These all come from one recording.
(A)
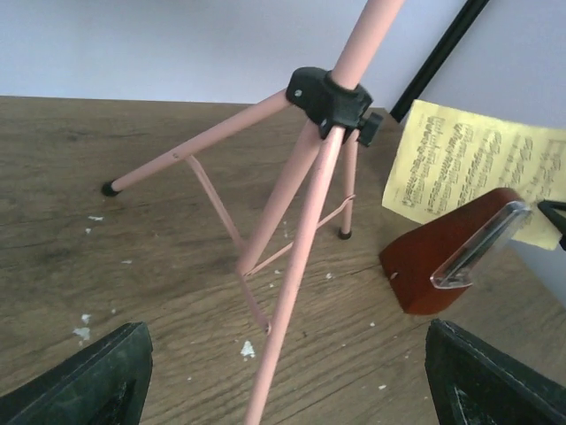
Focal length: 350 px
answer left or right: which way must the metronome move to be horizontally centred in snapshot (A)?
left
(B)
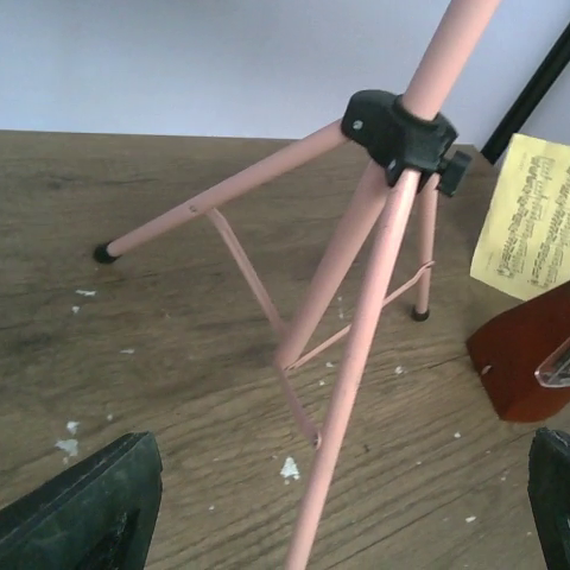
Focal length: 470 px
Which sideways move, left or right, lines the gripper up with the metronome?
right
